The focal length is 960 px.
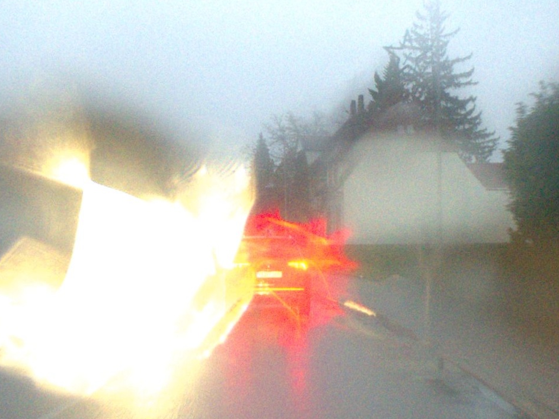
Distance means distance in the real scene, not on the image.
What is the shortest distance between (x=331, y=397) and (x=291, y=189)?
179 ft

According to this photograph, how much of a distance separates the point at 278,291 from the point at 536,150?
576 cm

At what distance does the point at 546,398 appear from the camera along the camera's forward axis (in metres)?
9.07

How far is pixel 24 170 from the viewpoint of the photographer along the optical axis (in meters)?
32.7

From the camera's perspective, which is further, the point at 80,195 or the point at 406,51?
the point at 80,195

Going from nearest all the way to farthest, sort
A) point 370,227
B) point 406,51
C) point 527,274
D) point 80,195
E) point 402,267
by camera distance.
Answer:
point 527,274 < point 406,51 < point 402,267 < point 370,227 < point 80,195

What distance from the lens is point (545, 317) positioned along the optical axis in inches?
673

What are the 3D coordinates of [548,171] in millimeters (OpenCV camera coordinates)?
(4652, -630, 16398)

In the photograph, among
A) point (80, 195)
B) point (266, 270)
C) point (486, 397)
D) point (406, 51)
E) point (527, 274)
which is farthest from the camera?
point (80, 195)

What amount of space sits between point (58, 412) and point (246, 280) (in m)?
10.3

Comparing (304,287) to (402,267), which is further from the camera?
(402,267)

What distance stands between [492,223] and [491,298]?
41.8 metres

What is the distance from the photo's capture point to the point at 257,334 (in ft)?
62.6

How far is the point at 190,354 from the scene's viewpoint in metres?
13.6

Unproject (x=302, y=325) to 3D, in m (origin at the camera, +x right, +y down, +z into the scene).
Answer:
(0.46, 2.20, 19.09)

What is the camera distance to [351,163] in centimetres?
6366

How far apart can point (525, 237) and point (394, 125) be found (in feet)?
145

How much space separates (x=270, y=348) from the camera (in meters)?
19.1

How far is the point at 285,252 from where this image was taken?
19227 mm

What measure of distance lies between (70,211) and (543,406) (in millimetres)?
62200

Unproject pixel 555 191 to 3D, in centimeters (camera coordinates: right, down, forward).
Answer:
(476, -29, 1633)

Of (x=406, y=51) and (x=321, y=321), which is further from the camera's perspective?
(x=406, y=51)

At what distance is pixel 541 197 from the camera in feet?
61.1
